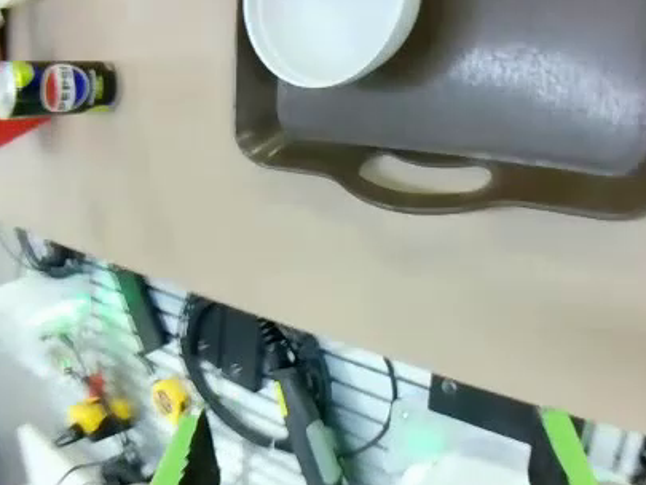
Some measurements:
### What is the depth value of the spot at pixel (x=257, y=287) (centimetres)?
45.6 centimetres

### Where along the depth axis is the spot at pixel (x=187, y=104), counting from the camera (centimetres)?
46.9 centimetres

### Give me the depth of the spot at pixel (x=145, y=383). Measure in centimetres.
85.6 centimetres

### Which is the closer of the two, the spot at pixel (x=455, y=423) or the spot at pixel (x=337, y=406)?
the spot at pixel (x=455, y=423)

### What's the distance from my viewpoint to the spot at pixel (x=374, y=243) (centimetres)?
38.0 centimetres

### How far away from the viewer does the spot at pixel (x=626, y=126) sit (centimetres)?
26.9 centimetres

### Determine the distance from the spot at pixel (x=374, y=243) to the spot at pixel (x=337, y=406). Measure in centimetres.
31.0 centimetres

